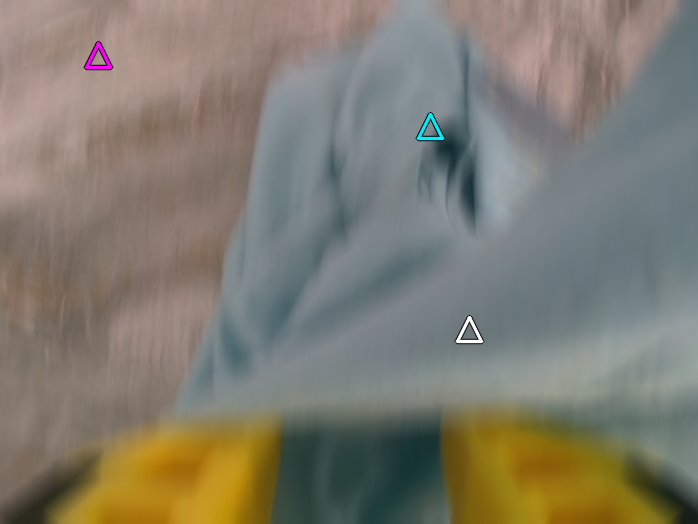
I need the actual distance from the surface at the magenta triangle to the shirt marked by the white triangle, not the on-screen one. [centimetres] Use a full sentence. The 3D distance between the surface at the magenta triangle and the shirt marked by the white triangle comes to 30.8 cm.
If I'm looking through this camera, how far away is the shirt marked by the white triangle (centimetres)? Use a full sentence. The camera sees the shirt marked by the white triangle at a depth of 6.5 cm.
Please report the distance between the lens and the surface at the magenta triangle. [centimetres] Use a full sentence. The distance from the camera to the surface at the magenta triangle is 27.0 cm.
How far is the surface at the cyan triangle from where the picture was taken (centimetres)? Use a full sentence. The surface at the cyan triangle appears at a camera distance of 21.5 cm.
